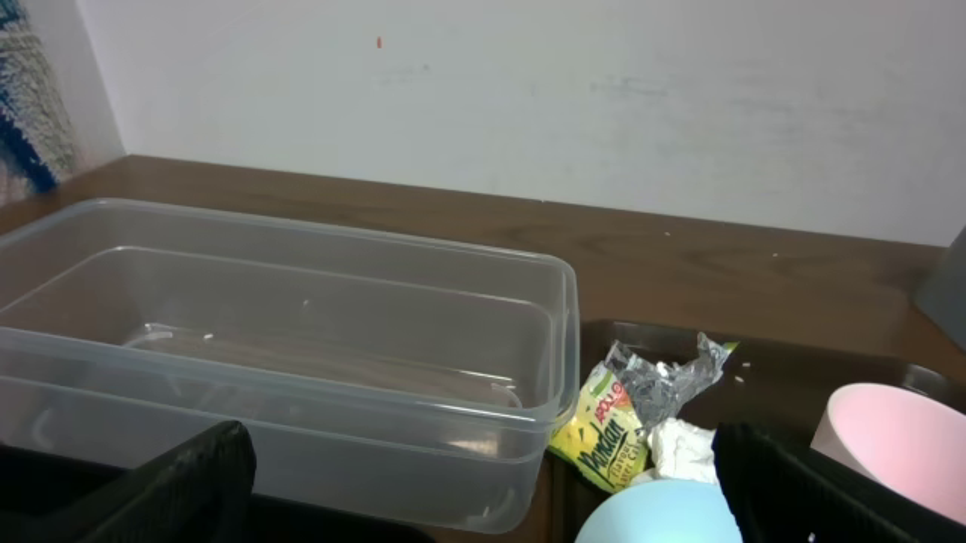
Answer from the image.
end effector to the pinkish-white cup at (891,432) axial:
103 mm
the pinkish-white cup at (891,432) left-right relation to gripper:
right
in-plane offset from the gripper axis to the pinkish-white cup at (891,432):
192 mm to the right, 97 mm down
